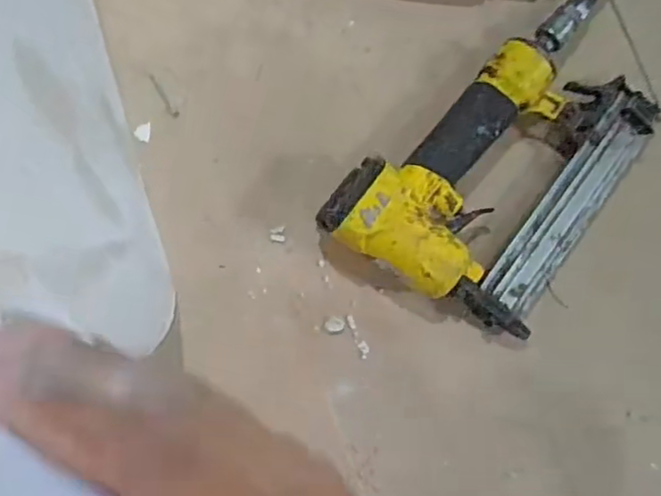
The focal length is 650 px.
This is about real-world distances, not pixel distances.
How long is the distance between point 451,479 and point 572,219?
0.21 meters

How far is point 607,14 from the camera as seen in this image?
0.52 m

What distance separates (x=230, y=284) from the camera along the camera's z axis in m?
0.49

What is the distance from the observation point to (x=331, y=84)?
0.50m

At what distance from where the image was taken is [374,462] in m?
0.49

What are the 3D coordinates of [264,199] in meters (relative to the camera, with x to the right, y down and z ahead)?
(-0.051, -0.038, 0.499)

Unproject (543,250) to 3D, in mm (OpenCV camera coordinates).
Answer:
(156, 2, 481)

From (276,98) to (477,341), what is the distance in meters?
0.24

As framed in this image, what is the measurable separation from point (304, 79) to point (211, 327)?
8.01 inches

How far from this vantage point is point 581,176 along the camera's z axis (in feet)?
1.61

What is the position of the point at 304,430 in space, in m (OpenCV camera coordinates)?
(-0.019, 0.136, 0.483)

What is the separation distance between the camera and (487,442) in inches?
19.92

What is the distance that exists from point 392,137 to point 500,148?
0.09 m

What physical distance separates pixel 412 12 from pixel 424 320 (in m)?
0.24

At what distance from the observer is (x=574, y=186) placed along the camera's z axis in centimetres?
49.1

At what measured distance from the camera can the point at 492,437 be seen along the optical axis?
20.02 inches

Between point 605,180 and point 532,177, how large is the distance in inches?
2.04

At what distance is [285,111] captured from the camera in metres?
0.50
